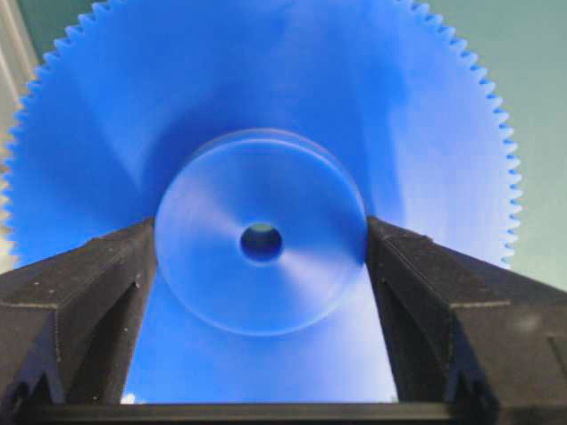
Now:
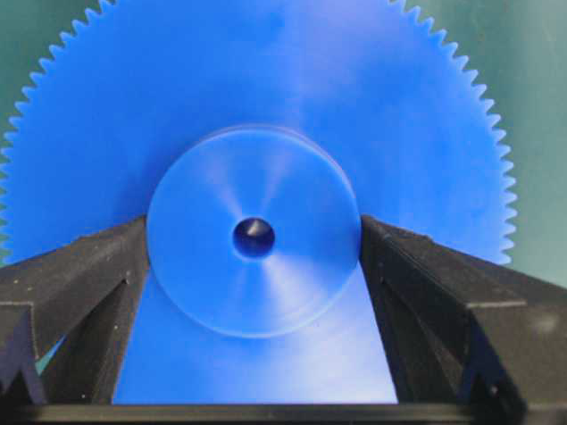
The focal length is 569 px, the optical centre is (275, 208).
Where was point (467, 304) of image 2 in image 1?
on the gripper
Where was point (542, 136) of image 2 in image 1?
out of view
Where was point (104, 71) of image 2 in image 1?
out of view
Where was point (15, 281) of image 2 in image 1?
on the gripper
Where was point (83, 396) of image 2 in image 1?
on the gripper
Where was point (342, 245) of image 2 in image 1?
moved
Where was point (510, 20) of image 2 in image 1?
out of view
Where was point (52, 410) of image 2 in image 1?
on the gripper
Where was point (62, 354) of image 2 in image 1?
on the gripper
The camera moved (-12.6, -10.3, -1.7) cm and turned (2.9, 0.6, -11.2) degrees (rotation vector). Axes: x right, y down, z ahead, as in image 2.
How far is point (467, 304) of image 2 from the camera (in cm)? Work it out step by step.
Same point in image 1: it moves with the camera, so can't triangulate
Depth by eye: about 9.9 cm
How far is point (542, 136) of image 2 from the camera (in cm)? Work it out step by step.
Same point in image 1: out of view, so can't triangulate
Depth by eye: about 22.0 cm
